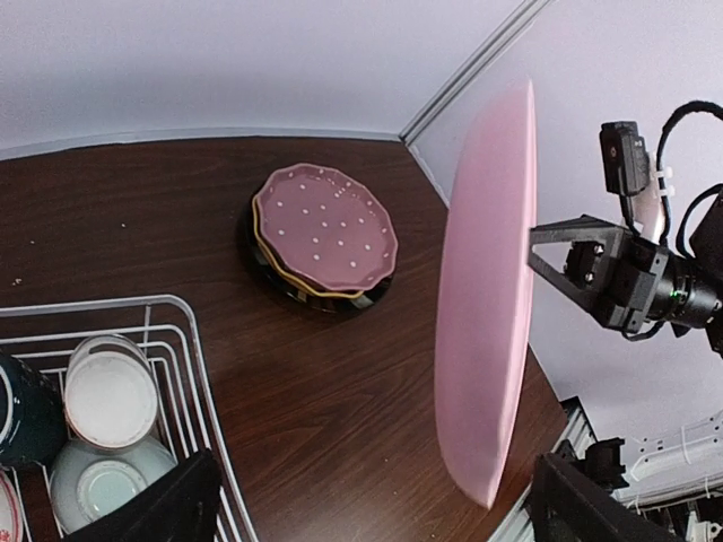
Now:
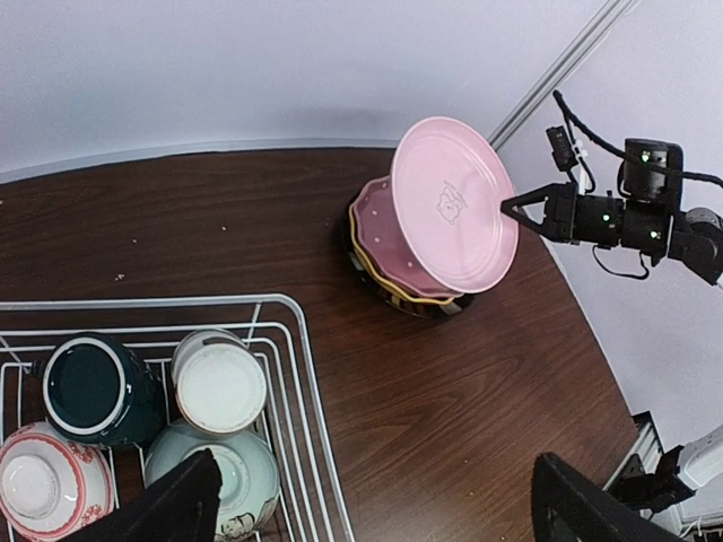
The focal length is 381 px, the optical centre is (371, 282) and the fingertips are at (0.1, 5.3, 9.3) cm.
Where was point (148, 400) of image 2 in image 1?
[42, 414]
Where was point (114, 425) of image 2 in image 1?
[8, 442]
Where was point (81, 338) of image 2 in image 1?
out of view
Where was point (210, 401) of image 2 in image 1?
[100, 414]
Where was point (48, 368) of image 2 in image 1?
out of view
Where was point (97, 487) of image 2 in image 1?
[3, 510]
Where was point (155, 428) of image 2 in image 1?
[54, 444]
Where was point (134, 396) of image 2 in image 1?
[25, 412]
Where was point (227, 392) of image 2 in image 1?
[115, 404]
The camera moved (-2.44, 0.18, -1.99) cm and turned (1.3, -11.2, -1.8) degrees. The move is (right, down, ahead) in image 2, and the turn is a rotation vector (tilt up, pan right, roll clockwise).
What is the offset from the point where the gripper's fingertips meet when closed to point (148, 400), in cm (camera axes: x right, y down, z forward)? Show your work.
Same point in image 1: (42, 414)
Lens distortion: too large to triangulate
Depth by eye ≈ 24.5 cm
Right of the camera ≈ -16.9 cm
Down from the camera ≈ 8.9 cm
Offset = (right, down, depth) - fingertips = (-16.9, 8.9, 24.5) - (0.1, 5.3, 9.3) = (-17.0, 3.6, 15.2) cm
Between the fingers? no
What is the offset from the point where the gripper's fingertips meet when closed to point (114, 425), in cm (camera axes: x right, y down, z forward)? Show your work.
Same point in image 1: (8, 442)
Lens distortion: too large to triangulate
Depth by eye ≈ 20.5 cm
Right of the camera ≈ -17.4 cm
Down from the camera ≈ 9.7 cm
Offset = (right, down, depth) - fingertips = (-17.4, 9.7, 20.5) - (0.1, 5.3, 9.3) = (-17.5, 4.4, 11.2) cm
Between the fingers? no
